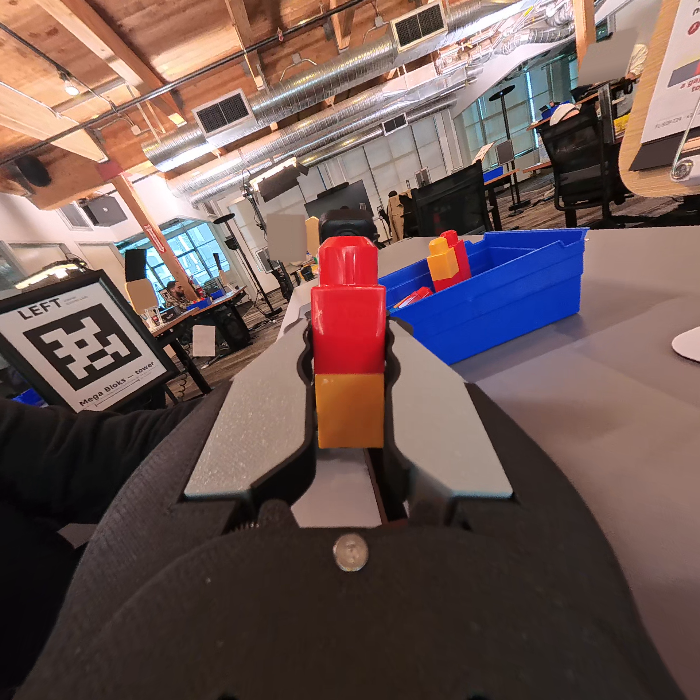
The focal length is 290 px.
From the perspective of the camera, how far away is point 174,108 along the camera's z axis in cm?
376.4

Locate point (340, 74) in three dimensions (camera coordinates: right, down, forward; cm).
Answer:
(-11.9, -353.0, 376.9)

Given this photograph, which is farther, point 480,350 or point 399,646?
point 480,350

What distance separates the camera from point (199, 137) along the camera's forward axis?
3731 millimetres

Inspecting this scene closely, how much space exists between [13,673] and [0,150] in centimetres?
553.5

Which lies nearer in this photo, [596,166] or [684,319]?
[684,319]

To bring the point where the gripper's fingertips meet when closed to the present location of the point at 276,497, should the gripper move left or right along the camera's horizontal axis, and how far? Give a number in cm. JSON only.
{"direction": "left", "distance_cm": 1.7}

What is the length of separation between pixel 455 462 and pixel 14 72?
16.186 ft

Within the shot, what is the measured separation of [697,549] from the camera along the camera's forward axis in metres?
0.148

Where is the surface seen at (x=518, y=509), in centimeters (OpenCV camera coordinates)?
(3.4, 3.2, 6.0)

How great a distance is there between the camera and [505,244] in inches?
18.66

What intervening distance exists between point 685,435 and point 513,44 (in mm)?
7218

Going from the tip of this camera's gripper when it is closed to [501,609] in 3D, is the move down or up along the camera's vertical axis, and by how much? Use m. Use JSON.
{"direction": "down", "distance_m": 0.053}

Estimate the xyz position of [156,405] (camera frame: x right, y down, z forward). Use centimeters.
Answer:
(-97.4, 27.9, 148.2)

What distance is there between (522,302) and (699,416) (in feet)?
0.606

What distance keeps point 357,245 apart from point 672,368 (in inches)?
11.90

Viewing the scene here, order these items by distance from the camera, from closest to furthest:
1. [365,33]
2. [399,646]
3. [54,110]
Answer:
[399,646] < [54,110] < [365,33]

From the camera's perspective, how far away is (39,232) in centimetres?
394.8

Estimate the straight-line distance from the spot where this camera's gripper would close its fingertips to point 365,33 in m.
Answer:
5.776

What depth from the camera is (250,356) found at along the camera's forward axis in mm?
3712

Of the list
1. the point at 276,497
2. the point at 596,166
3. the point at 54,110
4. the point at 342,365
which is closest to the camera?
the point at 276,497

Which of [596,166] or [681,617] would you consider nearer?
[681,617]

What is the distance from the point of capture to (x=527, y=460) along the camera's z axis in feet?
0.228

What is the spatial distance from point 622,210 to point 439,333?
4115mm

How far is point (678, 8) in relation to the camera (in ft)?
0.707

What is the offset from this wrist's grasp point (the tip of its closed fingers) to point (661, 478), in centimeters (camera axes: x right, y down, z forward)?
(19.2, 9.4, 2.8)

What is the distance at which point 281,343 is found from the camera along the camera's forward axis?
111 millimetres
